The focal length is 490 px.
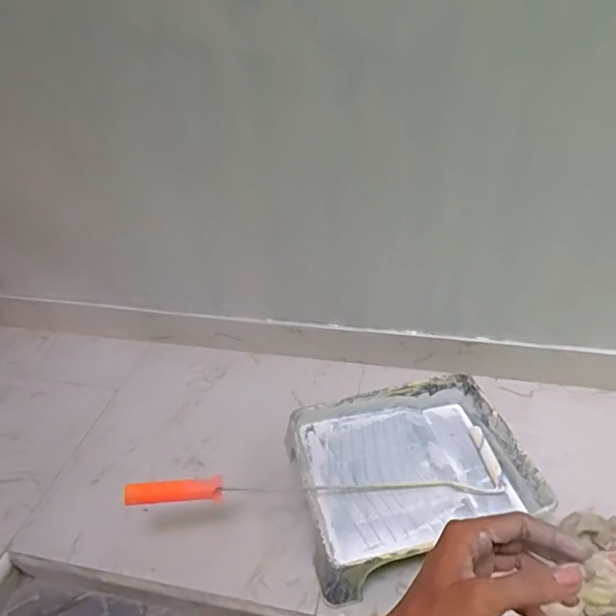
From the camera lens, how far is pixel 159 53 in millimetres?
737

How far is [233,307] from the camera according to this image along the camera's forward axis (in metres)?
1.01

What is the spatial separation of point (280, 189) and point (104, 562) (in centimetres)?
68.5

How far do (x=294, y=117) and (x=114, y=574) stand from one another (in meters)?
0.79

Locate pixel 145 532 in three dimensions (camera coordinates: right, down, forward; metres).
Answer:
(-0.257, 0.355, 0.777)

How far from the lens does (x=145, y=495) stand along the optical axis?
0.68 m

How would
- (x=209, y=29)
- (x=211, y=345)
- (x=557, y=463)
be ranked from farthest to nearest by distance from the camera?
1. (x=211, y=345)
2. (x=557, y=463)
3. (x=209, y=29)

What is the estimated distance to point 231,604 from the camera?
2.275 ft

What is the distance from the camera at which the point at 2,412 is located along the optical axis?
0.99m

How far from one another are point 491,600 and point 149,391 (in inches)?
33.41

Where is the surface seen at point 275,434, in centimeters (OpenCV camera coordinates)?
(-5.8, 23.1, 89.1)

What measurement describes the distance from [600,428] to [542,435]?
4.46 inches

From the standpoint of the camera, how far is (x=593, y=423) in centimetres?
86.1

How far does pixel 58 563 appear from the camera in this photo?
0.76 m

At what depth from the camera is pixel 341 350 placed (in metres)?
1.04

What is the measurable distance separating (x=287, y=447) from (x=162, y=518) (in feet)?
0.75

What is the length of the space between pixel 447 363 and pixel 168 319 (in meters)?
0.62

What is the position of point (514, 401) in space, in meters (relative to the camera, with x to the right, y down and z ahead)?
(0.378, 0.171, 0.889)

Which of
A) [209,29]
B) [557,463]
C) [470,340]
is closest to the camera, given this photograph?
[209,29]

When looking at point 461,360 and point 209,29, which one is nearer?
point 209,29

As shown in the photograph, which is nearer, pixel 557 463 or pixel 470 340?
pixel 557 463

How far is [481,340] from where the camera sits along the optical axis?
0.95m

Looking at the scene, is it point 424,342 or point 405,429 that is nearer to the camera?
point 405,429
